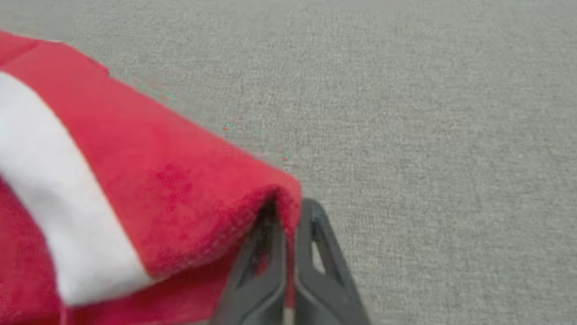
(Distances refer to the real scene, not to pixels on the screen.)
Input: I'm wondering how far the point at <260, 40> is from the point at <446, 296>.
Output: About 182 mm.
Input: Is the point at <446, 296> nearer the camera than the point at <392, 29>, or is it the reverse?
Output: The point at <446, 296>.
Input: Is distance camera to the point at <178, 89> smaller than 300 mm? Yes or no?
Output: Yes.
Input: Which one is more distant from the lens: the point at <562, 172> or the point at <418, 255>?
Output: The point at <562, 172>.
